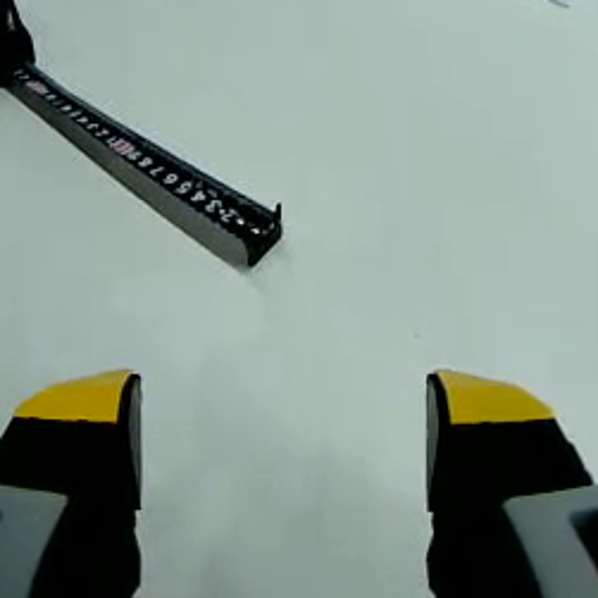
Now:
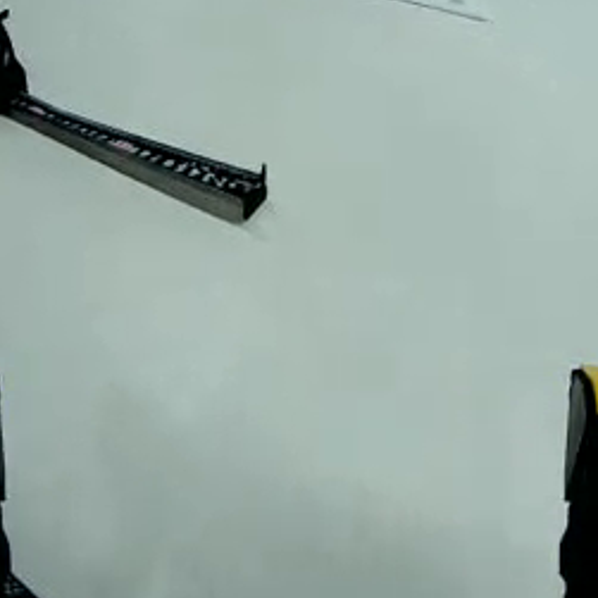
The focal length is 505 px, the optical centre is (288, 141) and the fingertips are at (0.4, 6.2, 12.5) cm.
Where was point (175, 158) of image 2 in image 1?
[179, 173]
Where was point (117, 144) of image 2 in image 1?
[118, 144]
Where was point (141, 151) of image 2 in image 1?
[143, 158]
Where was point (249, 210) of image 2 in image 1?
[256, 256]
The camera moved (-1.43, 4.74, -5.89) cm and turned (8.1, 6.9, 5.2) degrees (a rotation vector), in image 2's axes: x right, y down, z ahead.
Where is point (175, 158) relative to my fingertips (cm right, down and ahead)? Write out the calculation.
Same point in image 1: (179, 173)
Lens distortion: small
Corrected for the turn = (179, 173) rotated by (-8.1, -6.9, -5.2) degrees = (117, 261)
Disparity in y = 261 − 158 = 103 px
Pixels from centre = 261 − 141 = 120 px
Depth = (focal length × move down − pixels from centre × move ahead) / disparity = (505 × 4.74 − 120 × (-5.89)) / 103 = (2393.7 − (-706.8)) / 103 = 3100.5 / 103 = 30.1 cm
Right of the camera ≈ -6.9 cm
Down from the camera ≈ 1.0 cm
Offset = (right, down, depth) − fingertips = (-6.9, 1.0, 30.1) − (0.4, 6.2, 12.5) = (-7.3, -5.2, 17.6) cm
If I closed now, would that point be between the fingertips? no
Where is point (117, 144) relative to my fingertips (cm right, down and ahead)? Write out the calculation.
Same point in image 1: (118, 144)
Lens distortion: small
Corrected for the turn = (118, 144) rotated by (-8.1, -6.9, -5.2) degrees = (49, 237)
Disparity in y = 237 − 144 = 93 px
Pixels from centre = 237 − 141 = 96 px
Depth = (focal length × move down − pixels from centre × move ahead) / disparity = (505 × 4.74 − 96 × (-5.89)) / 93 = (2393.7 − (-565.44)) / 93 = 2959.14 / 93 = 31.8 cm
Right of the camera ≈ -11.2 cm
Down from the camera ≈ 0.2 cm
Offset = (right, down, depth) − fingertips = (-11.2, 0.2, 31.8) − (0.4, 6.2, 12.5) = (-11.6, -6.0, 19.3) cm
If I closed now, would that point be between the fingertips? no
